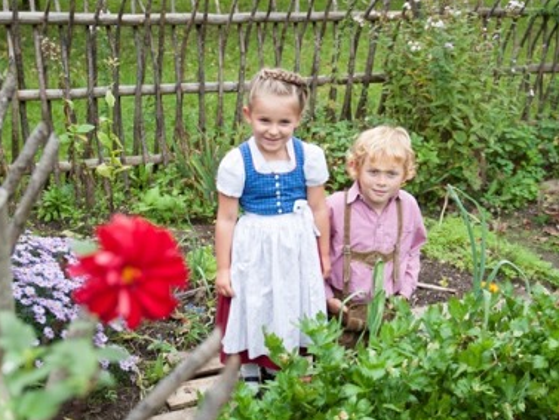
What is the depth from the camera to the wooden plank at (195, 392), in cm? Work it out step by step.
Edge pixels: (171, 410), (208, 376)
Real size across the line of sight ≈ 21.5 cm
Size in pixels = √((208 − 171)² + (410 − 376)²) = 50 px
Focal length ≈ 740 px
Depth = focal length × real size ÷ size in pixels = 740 × 21.5 ÷ 50 = 318.2 cm
